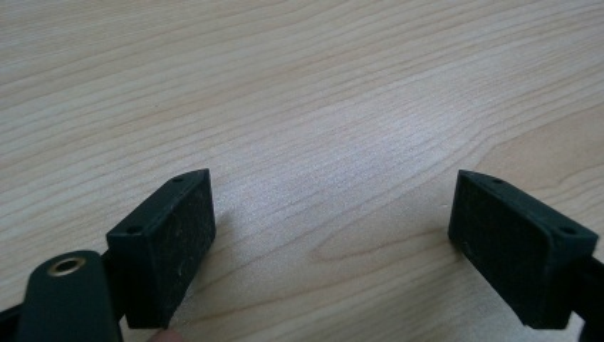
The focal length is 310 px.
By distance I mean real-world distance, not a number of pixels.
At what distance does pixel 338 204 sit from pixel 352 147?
0.03 m

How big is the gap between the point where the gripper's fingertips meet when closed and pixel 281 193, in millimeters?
17

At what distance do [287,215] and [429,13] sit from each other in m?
0.13

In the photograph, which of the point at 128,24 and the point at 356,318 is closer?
the point at 356,318

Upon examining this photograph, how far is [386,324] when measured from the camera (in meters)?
0.09

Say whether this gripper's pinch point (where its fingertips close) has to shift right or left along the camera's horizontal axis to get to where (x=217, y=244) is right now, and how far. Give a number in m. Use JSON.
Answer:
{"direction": "left", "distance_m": 0.038}

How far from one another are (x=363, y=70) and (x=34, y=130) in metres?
0.14

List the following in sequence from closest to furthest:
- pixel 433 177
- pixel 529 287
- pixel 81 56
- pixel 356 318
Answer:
pixel 529 287 → pixel 356 318 → pixel 433 177 → pixel 81 56

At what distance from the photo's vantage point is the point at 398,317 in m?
0.09

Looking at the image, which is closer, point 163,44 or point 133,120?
point 133,120

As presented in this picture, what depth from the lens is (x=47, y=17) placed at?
157 millimetres

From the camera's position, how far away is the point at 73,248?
103 millimetres

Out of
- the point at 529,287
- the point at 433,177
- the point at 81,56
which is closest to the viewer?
the point at 529,287

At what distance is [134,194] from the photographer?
0.11 m

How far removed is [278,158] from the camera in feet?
0.39

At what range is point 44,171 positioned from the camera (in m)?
0.12

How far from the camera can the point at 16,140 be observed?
0.403ft

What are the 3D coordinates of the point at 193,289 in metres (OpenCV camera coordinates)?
(-0.034, 0.037, 0.097)

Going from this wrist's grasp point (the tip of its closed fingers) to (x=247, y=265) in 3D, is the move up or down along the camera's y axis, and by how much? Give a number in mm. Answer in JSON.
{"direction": "down", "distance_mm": 23}

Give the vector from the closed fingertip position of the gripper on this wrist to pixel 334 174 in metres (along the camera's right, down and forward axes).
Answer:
(0.002, -0.006, 0.003)

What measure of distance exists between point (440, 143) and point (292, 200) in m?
0.06

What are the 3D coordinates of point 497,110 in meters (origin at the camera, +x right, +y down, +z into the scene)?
(0.083, -0.026, 0.130)

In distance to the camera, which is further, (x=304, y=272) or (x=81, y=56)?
(x=81, y=56)

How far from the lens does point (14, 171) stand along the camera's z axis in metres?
0.12

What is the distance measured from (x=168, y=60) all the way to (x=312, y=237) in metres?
0.11

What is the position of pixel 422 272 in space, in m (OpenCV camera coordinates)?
(0.039, 0.033, 0.099)

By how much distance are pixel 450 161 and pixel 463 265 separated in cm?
3.9
